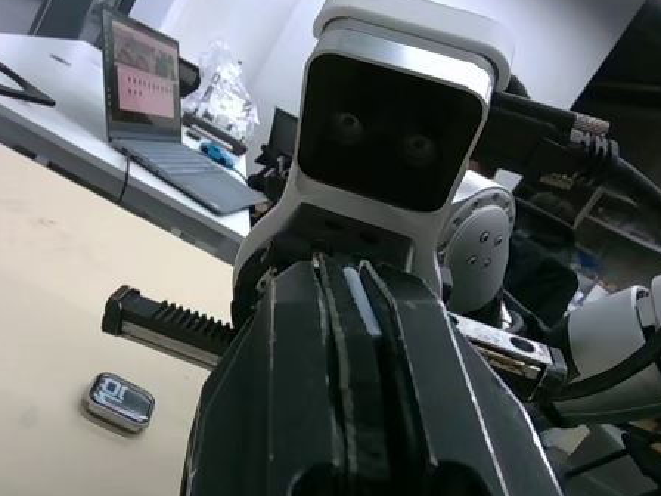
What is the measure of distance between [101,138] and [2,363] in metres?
0.63

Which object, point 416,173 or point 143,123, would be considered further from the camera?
point 143,123

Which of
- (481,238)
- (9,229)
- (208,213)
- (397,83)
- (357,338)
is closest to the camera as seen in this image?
(357,338)

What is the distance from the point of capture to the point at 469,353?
0.07m

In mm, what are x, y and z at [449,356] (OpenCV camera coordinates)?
(13, 12, 68)

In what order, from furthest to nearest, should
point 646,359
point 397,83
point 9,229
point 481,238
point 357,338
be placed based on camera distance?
point 9,229 > point 481,238 > point 646,359 > point 397,83 > point 357,338

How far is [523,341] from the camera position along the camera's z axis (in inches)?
6.22

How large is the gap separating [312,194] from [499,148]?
0.151 ft

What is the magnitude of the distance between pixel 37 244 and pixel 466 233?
14.35 inches

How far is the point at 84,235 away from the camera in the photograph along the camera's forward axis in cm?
52.5

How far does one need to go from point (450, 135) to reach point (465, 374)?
72 mm

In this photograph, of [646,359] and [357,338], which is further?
[646,359]

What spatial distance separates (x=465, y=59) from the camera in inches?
4.93

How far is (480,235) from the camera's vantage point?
254mm

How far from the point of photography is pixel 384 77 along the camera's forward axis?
0.12 meters

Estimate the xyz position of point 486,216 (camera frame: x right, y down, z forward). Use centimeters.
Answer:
(6.5, -1.4, 25.0)

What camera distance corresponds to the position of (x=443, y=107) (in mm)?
122

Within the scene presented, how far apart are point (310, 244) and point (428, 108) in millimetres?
45

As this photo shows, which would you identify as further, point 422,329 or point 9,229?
point 9,229

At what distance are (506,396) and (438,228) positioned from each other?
0.08 m

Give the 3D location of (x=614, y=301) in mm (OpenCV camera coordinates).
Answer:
(148, 28, 313)

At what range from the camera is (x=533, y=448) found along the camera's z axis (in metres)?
0.06

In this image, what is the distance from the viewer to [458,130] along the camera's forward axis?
12.5 cm
